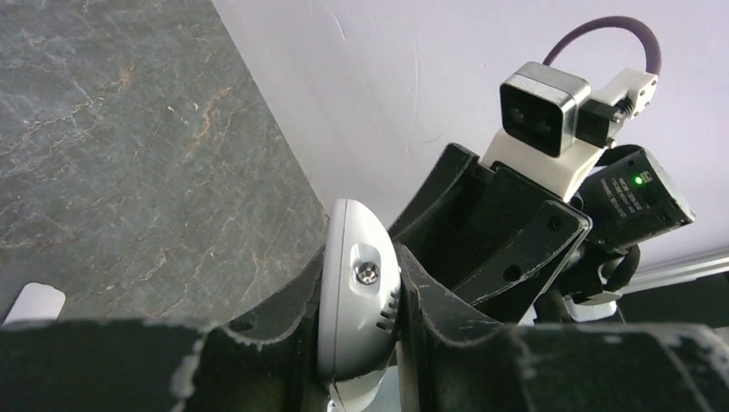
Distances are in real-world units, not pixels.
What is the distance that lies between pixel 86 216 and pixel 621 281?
0.458 meters

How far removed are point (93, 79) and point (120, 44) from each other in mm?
73

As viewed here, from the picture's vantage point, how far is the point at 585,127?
194 millimetres

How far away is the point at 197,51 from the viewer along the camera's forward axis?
53.8 centimetres

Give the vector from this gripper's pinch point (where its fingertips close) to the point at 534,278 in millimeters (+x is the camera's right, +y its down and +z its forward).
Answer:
(90, 19, 48)

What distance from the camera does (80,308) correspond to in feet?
0.957

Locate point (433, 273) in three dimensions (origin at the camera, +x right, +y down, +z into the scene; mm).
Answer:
(42, 45, 246)

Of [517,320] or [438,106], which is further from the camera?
[438,106]

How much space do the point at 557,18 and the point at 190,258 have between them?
639 mm

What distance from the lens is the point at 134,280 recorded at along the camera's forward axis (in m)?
0.338

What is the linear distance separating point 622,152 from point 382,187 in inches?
20.90

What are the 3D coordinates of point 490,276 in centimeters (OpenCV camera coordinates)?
(6.2, 3.7, 19.1)

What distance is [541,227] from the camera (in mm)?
191

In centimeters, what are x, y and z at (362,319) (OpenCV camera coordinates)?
(-0.2, 2.8, 9.1)

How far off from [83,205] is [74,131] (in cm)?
7.2

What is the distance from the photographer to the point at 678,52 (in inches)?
22.49

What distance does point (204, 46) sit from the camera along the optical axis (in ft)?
1.827

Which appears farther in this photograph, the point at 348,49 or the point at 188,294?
the point at 348,49

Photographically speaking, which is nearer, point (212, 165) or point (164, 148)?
point (164, 148)

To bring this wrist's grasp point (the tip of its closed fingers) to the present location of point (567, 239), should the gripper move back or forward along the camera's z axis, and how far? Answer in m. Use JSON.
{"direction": "forward", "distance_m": 0.034}

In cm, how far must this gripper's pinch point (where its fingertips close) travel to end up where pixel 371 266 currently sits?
5.4

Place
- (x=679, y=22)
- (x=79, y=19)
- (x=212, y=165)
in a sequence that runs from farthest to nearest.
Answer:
1. (x=679, y=22)
2. (x=212, y=165)
3. (x=79, y=19)

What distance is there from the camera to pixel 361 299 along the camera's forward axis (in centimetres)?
9.2

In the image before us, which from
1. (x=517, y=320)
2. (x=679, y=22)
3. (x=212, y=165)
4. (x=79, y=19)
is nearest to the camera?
(x=517, y=320)

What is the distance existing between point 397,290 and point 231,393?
0.062 metres

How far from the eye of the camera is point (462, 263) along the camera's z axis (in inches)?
9.20

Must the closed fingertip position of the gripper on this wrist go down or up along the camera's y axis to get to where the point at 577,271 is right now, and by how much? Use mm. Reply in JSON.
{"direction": "down", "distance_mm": 35}
